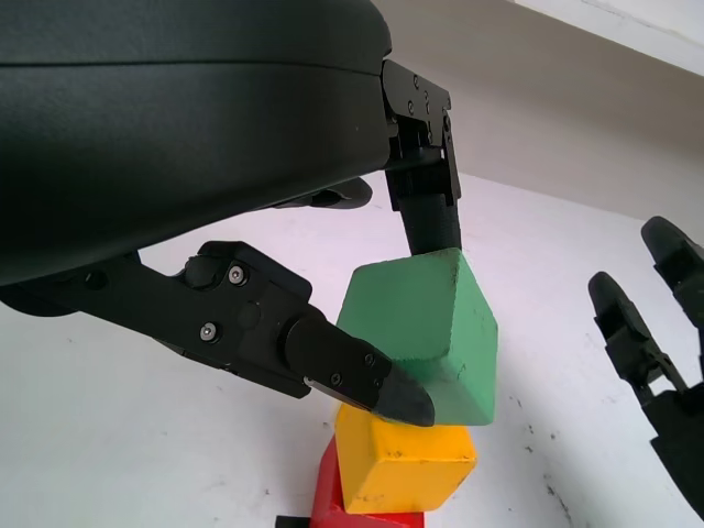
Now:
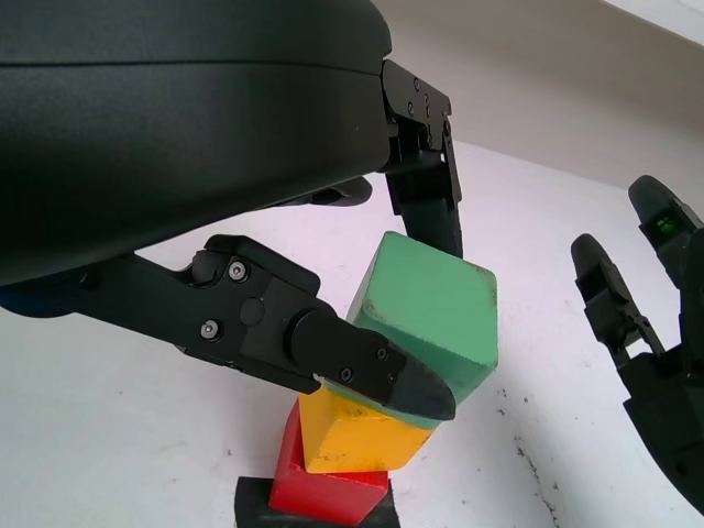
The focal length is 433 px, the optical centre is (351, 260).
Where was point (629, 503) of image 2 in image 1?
out of view
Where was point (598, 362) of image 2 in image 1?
[624, 398]
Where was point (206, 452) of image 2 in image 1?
[245, 491]
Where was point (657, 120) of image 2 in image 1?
[668, 153]
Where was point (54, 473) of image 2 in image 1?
[103, 512]
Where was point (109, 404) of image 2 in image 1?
[152, 443]
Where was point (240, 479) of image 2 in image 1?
[278, 517]
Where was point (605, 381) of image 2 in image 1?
[631, 417]
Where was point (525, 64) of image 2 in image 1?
[536, 103]
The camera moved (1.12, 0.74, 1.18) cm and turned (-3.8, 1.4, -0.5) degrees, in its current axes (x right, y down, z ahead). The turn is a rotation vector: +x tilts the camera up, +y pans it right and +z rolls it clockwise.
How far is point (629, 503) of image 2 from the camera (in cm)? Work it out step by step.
In image 1: out of view, so can't triangulate
Depth by eye ~ 28.4 cm
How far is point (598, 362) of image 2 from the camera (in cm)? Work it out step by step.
In image 1: (624, 398)
Lens distortion: small
Without the rotation = (624, 398) rotated by (3.8, -1.4, 0.5) degrees = (604, 367)
Shift in x = 604 - 598 = 6 px, too small to triangulate
Depth by eye ~ 37.4 cm
